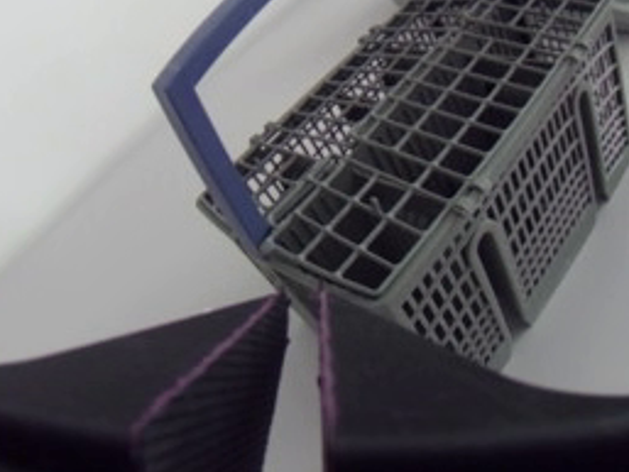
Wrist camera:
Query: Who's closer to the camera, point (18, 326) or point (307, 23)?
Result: Point (18, 326)
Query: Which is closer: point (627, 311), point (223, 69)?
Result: Point (627, 311)
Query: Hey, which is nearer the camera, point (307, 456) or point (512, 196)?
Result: Point (512, 196)
